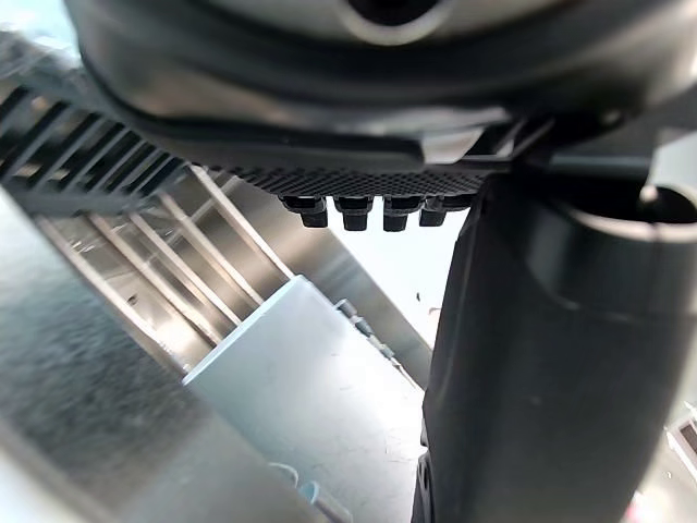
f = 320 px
As seen in the photo, which lies farther from the camera: the spot at (50, 190) or the spot at (380, 155)? Reply in plain English.
=> As for the spot at (50, 190) and the spot at (380, 155), the farther away is the spot at (50, 190).
What is the depth value of the spot at (217, 21)? Reply in plain English.
=> In camera coordinates, the spot at (217, 21) has a depth of 0.036 meters.
From where the camera sits, does the spot at (86, 409) lie nearer than the spot at (268, 36)?
=> no
distance the spot at (50, 190) and the spot at (268, 36)
Reply in plain English.
=> The distance of the spot at (50, 190) from the spot at (268, 36) is about 0.190 meters.
